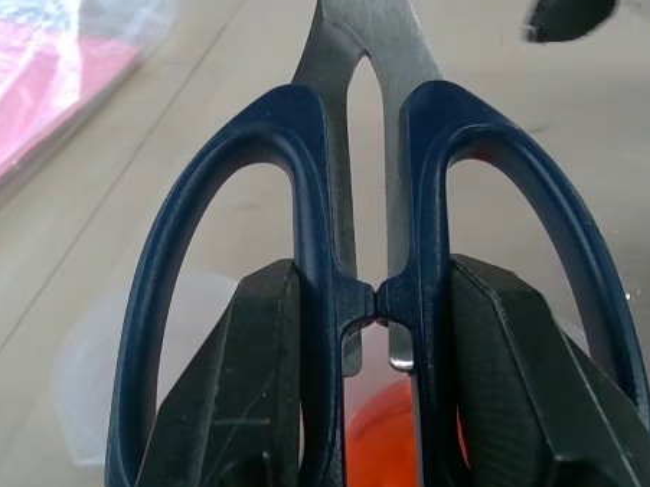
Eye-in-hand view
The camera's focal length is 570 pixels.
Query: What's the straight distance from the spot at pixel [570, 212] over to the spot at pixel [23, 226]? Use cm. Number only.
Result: 34.5
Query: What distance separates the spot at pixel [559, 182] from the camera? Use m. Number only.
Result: 0.092
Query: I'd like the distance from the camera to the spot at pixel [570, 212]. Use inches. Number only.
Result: 3.5
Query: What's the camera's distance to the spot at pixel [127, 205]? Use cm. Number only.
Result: 36.1
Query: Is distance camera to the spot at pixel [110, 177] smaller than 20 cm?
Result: Nope
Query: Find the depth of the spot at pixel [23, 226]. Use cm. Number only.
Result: 35.2
